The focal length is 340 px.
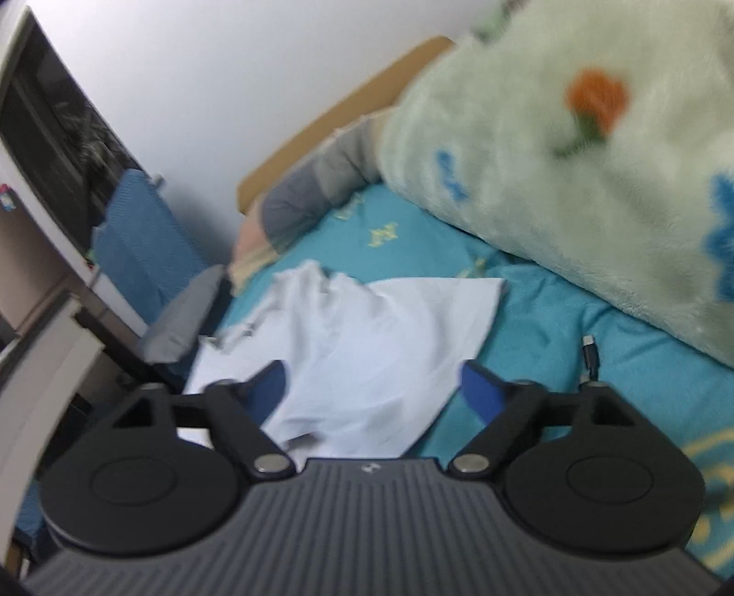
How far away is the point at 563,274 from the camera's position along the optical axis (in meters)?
0.223

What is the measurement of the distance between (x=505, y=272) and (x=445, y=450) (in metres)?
0.176

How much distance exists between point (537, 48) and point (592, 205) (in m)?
0.101

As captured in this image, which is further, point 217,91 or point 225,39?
point 217,91

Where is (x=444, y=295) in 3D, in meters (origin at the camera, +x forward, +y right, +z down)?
(0.293, 0.062, 0.009)

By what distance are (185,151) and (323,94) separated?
56.6 centimetres

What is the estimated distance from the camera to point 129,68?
85.1 cm

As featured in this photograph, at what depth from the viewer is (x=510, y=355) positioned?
229 millimetres

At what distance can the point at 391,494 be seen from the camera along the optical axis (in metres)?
0.047

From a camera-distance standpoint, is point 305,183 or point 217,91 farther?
point 217,91

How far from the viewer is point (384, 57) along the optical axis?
870mm

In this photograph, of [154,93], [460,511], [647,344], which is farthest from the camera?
[154,93]

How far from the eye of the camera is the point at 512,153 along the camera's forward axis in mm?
194

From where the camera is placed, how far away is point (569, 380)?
18.8cm

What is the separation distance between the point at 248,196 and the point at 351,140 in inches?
19.42

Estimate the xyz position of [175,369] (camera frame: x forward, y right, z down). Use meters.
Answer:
(0.843, -0.568, 0.246)

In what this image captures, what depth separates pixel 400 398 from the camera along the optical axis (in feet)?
0.744
